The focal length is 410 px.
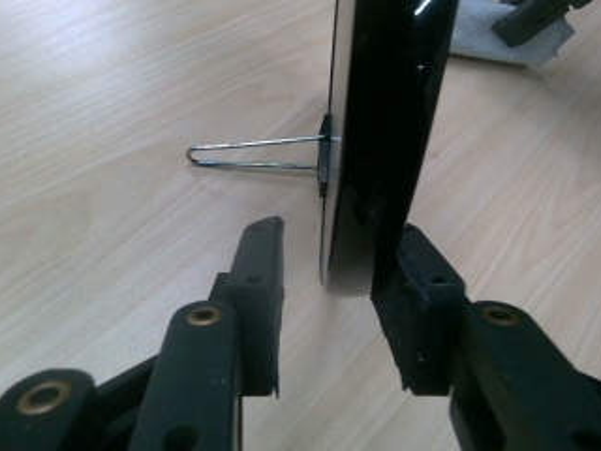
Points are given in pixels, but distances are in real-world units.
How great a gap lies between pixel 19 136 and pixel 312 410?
19.7 centimetres

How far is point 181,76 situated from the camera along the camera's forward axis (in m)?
0.248

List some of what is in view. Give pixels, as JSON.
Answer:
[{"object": "plate", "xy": [395, 113]}]

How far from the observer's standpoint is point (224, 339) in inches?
2.50

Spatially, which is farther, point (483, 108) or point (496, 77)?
point (496, 77)

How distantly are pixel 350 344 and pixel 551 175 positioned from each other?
18.2cm

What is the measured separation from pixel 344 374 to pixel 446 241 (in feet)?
0.309

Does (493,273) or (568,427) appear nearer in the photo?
(568,427)

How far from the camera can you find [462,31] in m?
0.293

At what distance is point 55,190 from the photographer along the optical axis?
0.637 feet

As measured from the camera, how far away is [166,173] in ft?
0.692

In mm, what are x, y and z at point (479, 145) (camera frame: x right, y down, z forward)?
(116, -52, 267)

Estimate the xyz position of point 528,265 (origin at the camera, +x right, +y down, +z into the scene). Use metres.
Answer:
(0.125, 0.022, 0.226)

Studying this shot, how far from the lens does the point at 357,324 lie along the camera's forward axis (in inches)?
7.50

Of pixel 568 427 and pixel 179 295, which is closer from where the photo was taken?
pixel 568 427

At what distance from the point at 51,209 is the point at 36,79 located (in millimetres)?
89

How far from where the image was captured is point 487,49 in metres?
0.294

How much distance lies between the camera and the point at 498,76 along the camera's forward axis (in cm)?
30.9
